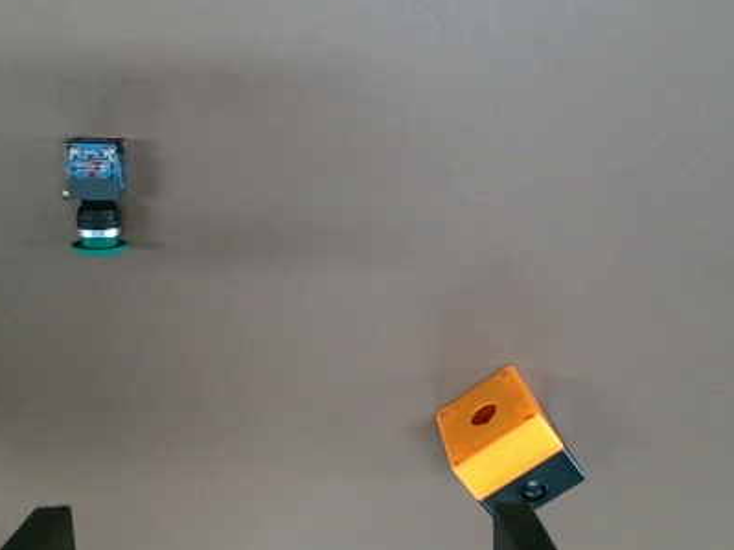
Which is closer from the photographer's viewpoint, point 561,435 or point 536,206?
point 536,206

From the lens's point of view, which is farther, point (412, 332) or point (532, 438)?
point (412, 332)

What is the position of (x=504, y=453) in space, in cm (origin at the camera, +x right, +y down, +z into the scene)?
(9.4, 12.1, 49.4)

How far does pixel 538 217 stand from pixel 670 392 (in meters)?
0.18

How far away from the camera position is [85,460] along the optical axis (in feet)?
1.83

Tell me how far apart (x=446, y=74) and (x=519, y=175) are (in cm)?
8.8

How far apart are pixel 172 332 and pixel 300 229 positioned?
0.12m

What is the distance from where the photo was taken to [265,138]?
0.48 meters

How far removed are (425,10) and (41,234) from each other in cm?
30.7

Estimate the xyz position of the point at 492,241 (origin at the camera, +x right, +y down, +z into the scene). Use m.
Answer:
(0.090, -0.024, 0.518)

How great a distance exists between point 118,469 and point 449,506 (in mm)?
270

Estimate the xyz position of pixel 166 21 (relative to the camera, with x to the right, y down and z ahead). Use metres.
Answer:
(-0.130, -0.165, 0.451)

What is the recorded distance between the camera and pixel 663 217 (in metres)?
0.52

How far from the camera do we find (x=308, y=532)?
0.60m

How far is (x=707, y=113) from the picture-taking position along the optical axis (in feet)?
1.63

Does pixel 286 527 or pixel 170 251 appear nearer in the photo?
pixel 170 251

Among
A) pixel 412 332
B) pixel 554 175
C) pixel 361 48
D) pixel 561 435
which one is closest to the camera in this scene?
pixel 361 48

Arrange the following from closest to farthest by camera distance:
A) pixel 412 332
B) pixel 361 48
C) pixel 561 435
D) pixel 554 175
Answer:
pixel 361 48 → pixel 554 175 → pixel 412 332 → pixel 561 435

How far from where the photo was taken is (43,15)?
17.48 inches

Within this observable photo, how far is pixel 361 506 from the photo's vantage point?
0.59 m

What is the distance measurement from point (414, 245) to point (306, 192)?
87 mm

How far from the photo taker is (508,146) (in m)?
0.49

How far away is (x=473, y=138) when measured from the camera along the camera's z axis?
0.49m
